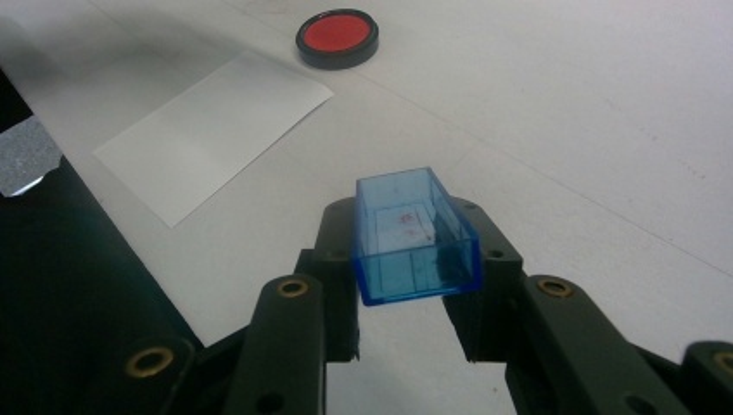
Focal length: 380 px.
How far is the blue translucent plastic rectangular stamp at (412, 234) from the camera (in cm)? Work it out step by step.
True size: about 2.5 cm
Opposite edges: (355, 242), (470, 226)
Size in the image = sqrt((470 - 355)^2 + (242 - 226)^2) = 116 px
Distance = focal length * true size / size in the image = 380 * 2.5 / 116 = 8.2 cm
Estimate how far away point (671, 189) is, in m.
0.214
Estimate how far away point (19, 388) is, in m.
0.187
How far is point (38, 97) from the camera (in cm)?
31.0
